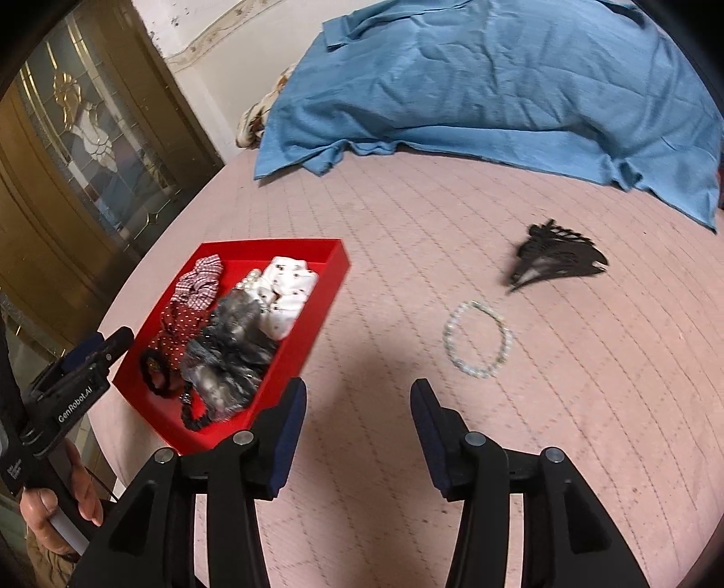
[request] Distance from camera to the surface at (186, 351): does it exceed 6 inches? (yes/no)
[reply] Yes
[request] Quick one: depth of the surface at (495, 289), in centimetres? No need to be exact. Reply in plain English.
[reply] The surface at (495, 289) sits 22 centimetres from the camera.
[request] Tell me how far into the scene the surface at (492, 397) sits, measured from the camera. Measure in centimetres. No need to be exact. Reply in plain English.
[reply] In camera coordinates, the surface at (492, 397) has a depth of 17 centimetres.
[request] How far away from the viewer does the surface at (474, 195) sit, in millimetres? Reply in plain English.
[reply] The distance between the lens and the surface at (474, 195) is 302 millimetres.
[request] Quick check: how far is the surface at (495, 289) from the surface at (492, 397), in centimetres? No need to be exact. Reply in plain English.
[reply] A string stretched from the surface at (495, 289) to the surface at (492, 397) would measure 10 centimetres.
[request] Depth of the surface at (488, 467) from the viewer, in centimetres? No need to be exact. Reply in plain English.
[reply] The estimated depth of the surface at (488, 467) from the camera is 6 centimetres.
